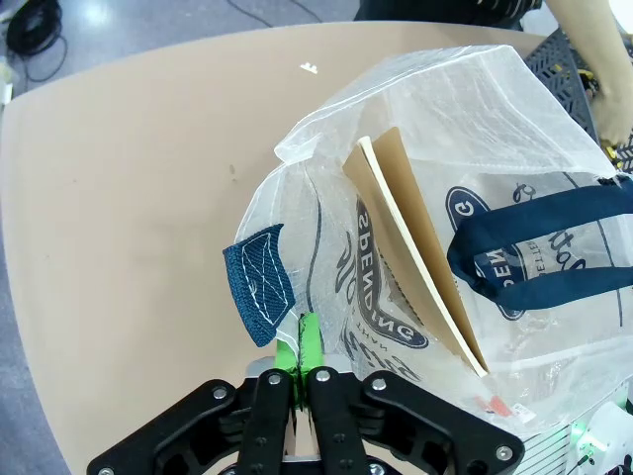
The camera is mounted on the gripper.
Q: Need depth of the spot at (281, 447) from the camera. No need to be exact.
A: 8 cm
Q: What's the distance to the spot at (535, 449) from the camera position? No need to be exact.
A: 41 cm
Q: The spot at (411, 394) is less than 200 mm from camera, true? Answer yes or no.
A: yes
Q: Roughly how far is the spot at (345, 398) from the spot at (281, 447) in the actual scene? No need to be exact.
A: 3 cm
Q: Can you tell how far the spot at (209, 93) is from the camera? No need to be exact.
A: 37 cm
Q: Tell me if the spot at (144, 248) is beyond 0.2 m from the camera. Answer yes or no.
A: yes
